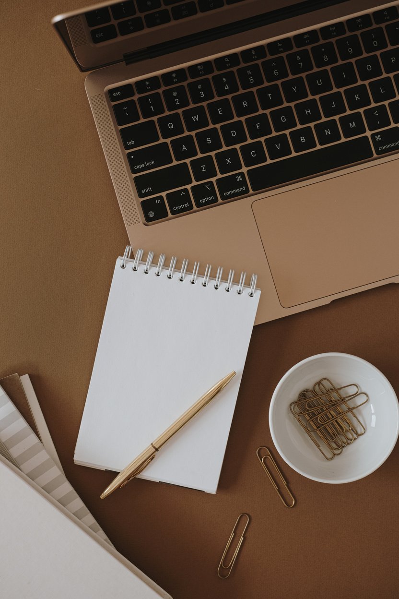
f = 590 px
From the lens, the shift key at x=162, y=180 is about 424 millimetres away.
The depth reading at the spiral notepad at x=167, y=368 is 439 millimetres.
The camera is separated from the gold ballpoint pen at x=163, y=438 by 430 millimetres.
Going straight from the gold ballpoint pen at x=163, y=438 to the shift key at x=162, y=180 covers 185 millimetres.
